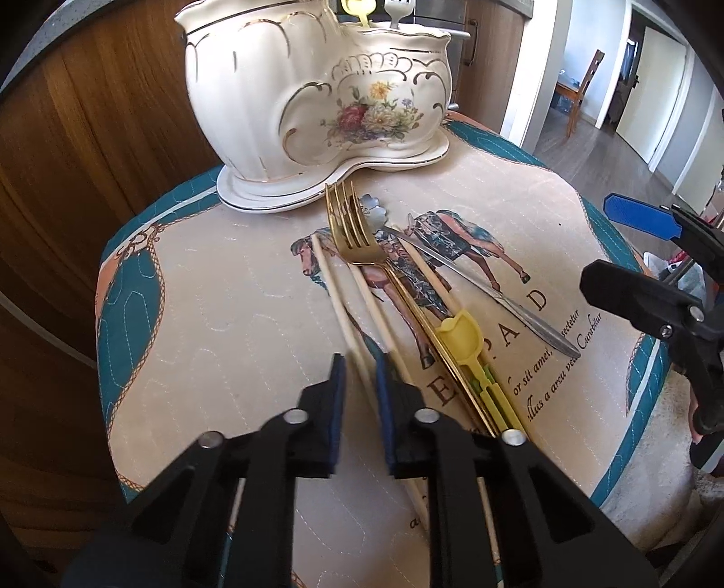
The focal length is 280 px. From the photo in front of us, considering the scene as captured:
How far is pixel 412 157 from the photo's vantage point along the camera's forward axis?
0.182 metres

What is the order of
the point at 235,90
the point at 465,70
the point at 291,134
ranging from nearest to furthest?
1. the point at 235,90
2. the point at 291,134
3. the point at 465,70

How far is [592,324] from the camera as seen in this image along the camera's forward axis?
0.133 m

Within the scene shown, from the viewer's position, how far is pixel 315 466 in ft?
0.209

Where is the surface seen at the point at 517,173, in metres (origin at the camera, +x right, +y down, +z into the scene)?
(0.148, -0.115, 0.210)

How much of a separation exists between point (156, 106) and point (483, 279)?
1.328ft

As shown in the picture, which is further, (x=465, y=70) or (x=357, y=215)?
(x=465, y=70)

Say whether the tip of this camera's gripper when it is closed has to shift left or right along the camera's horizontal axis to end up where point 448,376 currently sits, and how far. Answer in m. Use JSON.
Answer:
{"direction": "right", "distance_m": 0.043}

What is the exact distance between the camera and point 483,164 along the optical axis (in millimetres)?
213

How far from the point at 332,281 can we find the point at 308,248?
2.9cm

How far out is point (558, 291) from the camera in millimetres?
146

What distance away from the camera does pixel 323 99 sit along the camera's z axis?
0.113 metres

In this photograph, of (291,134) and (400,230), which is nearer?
(291,134)

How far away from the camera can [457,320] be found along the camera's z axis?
0.430 feet

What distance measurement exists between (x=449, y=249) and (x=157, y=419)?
0.195 meters

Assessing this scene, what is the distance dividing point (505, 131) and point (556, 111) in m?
2.157

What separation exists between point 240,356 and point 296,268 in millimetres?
59

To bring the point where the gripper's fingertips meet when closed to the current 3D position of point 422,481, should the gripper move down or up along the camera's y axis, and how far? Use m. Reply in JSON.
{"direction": "down", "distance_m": 0.046}

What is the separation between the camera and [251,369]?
5.01 inches

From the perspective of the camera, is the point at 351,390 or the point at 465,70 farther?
the point at 465,70

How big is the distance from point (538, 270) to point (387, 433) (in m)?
0.147

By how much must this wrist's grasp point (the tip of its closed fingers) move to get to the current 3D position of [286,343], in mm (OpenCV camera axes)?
(-36, -12, 4)

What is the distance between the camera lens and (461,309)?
0.466 feet

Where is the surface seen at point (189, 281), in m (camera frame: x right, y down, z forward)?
(-0.106, -0.010, 0.152)

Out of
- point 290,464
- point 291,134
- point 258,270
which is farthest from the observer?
point 258,270

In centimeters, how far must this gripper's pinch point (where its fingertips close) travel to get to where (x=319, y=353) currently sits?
2.0

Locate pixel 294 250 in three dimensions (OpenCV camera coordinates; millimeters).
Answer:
(-39, -28, 165)
